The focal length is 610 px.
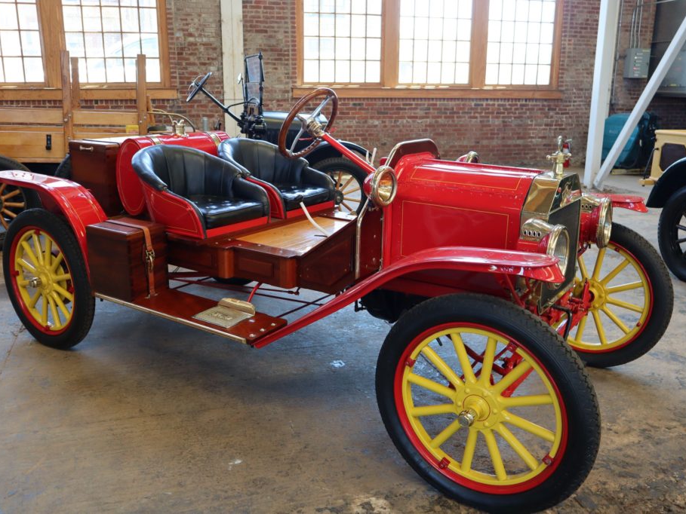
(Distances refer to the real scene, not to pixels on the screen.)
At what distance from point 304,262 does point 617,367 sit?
163 centimetres

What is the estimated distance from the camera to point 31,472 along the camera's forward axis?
2.15m

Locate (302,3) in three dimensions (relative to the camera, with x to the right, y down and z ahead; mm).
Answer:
(-601, -3739, 9006)

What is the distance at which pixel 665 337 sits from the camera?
334 cm

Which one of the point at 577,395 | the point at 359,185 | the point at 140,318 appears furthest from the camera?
the point at 359,185

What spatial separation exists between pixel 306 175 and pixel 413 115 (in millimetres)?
6462

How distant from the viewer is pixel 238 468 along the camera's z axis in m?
2.18

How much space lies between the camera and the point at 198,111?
29.1ft

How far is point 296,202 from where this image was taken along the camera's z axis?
3.32 metres

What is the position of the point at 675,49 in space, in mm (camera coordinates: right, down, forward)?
(3631, -2269, 6755)

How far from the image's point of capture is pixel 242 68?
8802 millimetres

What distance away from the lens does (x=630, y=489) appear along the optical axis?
2082 millimetres

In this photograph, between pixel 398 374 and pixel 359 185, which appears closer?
pixel 398 374

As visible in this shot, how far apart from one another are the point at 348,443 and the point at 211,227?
46.6 inches

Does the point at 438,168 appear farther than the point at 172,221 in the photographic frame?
No

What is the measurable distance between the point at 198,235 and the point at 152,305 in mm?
386

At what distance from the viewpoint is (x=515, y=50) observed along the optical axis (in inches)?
399

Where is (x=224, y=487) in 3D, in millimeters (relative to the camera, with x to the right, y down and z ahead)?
(-404, 787, 2077)

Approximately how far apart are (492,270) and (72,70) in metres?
5.42

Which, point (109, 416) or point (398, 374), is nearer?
point (398, 374)

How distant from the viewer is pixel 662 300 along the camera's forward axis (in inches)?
108

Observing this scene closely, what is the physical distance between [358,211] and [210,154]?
3.80ft

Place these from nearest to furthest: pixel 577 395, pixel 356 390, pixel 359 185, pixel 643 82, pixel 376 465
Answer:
1. pixel 577 395
2. pixel 376 465
3. pixel 356 390
4. pixel 359 185
5. pixel 643 82
